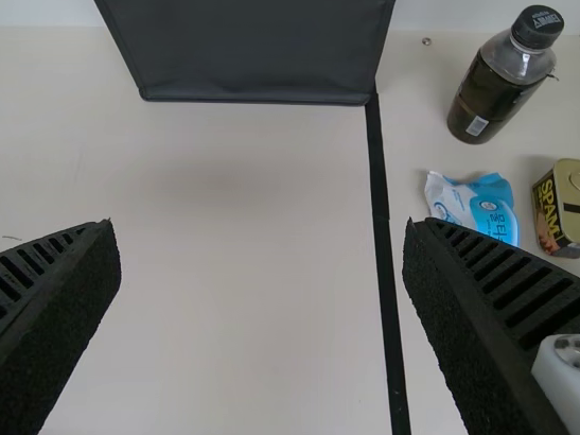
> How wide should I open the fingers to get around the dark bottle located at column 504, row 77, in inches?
2.9 in
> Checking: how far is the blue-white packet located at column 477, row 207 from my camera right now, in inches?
16.9 in
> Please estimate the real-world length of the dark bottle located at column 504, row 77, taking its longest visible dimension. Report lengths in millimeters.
169 mm
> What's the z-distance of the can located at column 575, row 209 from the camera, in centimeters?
44.2 cm
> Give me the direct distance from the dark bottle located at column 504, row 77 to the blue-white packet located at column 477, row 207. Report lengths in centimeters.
13.7 cm
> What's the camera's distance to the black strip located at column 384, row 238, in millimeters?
470 mm
